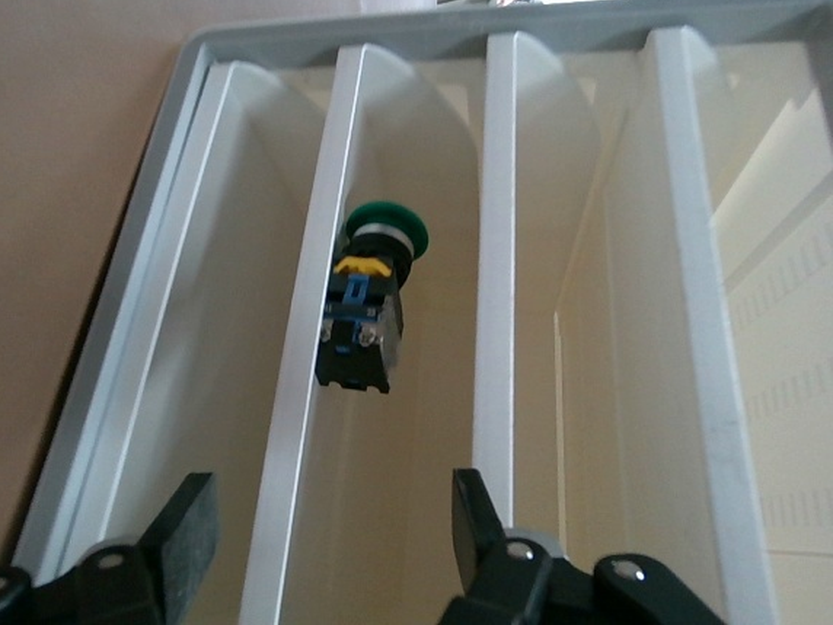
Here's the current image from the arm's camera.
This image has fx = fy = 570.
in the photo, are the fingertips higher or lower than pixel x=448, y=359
lower

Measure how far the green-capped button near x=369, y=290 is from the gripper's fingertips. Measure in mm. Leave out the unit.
80

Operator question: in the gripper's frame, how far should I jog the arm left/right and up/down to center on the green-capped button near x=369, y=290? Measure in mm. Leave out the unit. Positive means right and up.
(9, 54)

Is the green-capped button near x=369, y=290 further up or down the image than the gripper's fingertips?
up

